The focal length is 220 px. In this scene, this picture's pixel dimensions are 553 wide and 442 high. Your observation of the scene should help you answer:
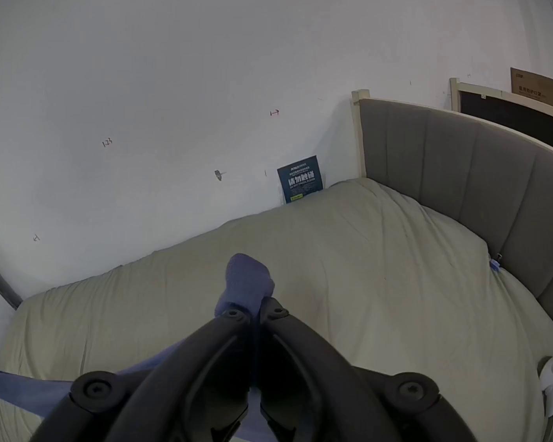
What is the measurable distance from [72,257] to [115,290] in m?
0.402

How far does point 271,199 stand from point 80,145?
808 millimetres

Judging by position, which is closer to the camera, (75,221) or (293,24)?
(293,24)

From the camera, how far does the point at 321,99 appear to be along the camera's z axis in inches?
30.40

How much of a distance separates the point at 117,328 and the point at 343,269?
67.1 cm

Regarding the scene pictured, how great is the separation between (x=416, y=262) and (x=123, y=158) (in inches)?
38.19

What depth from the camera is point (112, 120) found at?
22.81 inches

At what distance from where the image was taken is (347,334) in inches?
15.66

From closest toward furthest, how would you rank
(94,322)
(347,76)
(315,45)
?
(94,322) < (315,45) < (347,76)

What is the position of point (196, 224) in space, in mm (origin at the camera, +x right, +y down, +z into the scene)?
(-329, 17, 882)

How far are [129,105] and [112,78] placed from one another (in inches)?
4.91

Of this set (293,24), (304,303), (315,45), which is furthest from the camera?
(315,45)

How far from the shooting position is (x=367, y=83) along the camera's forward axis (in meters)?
0.783

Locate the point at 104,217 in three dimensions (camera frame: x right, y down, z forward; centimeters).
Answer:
(-70.7, -0.4, 73.4)

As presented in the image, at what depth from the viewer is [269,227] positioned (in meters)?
0.777

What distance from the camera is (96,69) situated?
1.517 feet

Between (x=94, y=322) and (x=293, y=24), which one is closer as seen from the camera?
(x=94, y=322)

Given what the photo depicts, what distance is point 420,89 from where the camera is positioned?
866 mm

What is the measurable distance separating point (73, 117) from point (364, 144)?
112.2cm

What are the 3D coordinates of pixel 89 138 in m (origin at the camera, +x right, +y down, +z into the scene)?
(-0.673, -0.292, 0.575)

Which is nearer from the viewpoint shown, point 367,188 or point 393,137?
point 393,137

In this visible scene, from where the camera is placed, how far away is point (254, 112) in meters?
0.732

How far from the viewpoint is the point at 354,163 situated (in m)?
0.964
